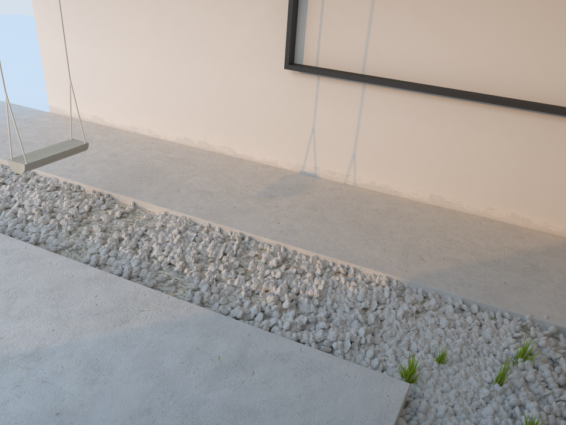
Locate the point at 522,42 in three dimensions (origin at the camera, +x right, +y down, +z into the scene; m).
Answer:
(1.36, -0.96, 3.07)

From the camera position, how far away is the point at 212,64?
4.04 meters

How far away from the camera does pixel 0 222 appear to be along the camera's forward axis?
3035 millimetres

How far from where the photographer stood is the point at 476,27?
10.3 ft

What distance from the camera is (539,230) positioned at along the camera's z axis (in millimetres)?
3393

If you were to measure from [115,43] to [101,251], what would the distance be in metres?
2.23

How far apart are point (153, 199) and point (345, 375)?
196 cm

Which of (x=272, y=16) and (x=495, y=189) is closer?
(x=495, y=189)

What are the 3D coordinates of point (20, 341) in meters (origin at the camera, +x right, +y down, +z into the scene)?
(-1.03, 0.51, 2.00)

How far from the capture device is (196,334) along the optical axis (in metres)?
2.12

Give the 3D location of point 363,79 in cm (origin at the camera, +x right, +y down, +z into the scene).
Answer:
(52, -85, 346)

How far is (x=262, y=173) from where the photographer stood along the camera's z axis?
3.96m

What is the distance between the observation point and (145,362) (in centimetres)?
195

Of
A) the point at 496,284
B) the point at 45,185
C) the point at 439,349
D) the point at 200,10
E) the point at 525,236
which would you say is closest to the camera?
the point at 439,349

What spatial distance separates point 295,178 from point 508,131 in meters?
1.47

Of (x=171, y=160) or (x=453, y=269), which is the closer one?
(x=453, y=269)

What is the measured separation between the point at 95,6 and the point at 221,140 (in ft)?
4.82

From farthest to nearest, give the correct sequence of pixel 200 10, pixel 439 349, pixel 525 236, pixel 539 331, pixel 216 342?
pixel 200 10 → pixel 525 236 → pixel 539 331 → pixel 439 349 → pixel 216 342

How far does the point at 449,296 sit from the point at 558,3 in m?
1.70

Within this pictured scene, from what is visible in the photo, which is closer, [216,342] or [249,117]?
[216,342]

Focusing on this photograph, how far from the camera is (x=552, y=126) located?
3.16 metres

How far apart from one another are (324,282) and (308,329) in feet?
1.18

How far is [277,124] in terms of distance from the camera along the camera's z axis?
3969 millimetres
